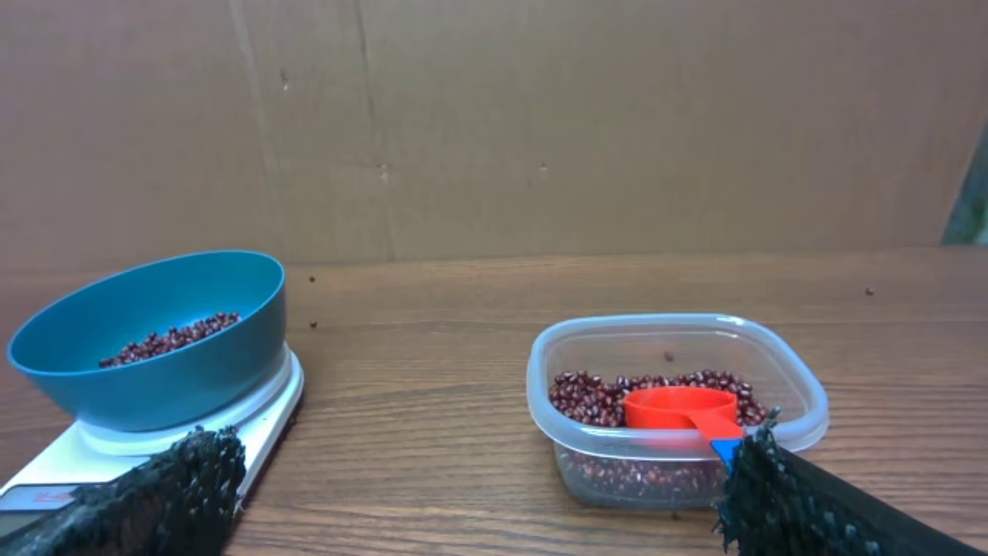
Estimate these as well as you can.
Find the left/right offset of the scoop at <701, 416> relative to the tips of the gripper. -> right: 10.8 centimetres
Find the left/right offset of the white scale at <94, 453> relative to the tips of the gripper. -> left: 26.3 centimetres
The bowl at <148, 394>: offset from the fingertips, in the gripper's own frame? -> left: 20.2 centimetres, down: 11.4 centimetres, forward: 16.4 centimetres
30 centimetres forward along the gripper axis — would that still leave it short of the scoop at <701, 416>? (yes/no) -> no
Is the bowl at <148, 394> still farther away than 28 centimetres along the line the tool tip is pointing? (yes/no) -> no
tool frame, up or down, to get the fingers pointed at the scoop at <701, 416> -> down
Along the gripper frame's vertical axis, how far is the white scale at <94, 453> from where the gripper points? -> down: 17.2 centimetres
